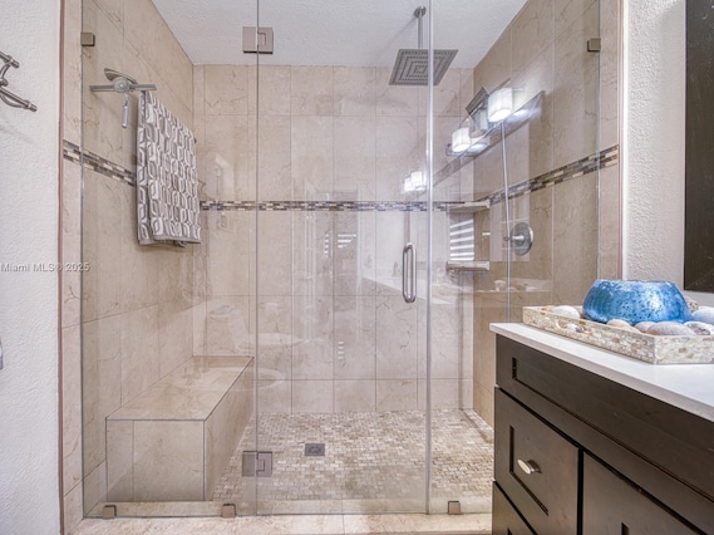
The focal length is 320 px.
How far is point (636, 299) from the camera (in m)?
0.754
